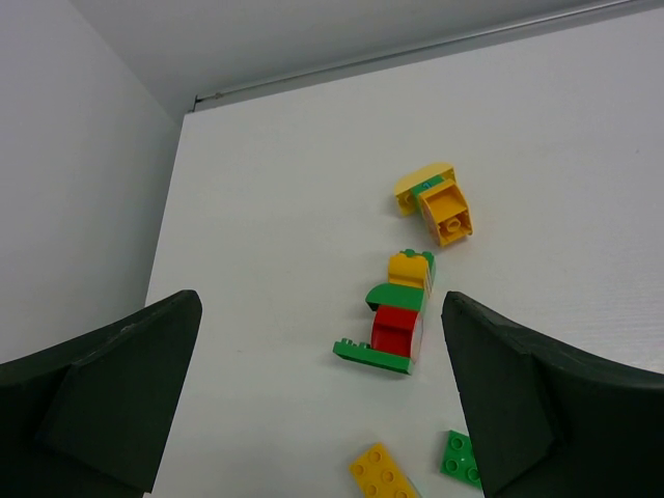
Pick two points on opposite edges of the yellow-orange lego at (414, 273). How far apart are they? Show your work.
Actual size ≈ 3.4 cm
Opposite edges: (388, 268), (429, 276)
Size in pixels = √((429 - 388)² + (276 - 268)²) = 42 px
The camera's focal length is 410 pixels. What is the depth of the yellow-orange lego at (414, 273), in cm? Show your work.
Depth = focal length × actual size / size in pixels = 410 × 3.4 / 42 = 33.2 cm
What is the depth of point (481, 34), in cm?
51.3
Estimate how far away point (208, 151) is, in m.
0.55
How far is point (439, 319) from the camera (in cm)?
36.8
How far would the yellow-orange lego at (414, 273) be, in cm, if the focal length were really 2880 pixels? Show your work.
Depth = focal length × actual size / size in pixels = 2880 × 3.4 / 42 = 233.1 cm
